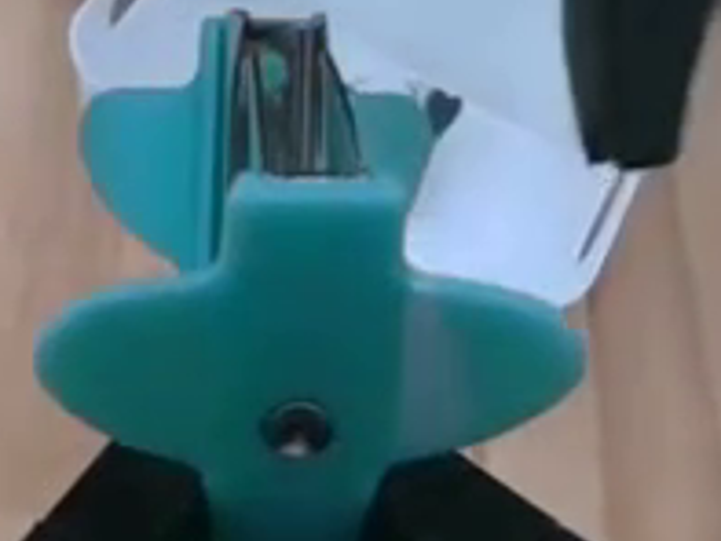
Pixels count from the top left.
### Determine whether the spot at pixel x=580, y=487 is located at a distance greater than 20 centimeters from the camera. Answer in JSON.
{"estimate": true}

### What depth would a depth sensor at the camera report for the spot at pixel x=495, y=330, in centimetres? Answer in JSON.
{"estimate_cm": 8.1}

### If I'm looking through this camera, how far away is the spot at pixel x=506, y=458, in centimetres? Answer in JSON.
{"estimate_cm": 45.4}

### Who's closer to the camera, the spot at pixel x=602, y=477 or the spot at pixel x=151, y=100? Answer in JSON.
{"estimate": "spot at pixel x=151, y=100"}

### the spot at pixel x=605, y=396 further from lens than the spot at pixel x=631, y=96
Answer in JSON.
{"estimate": true}

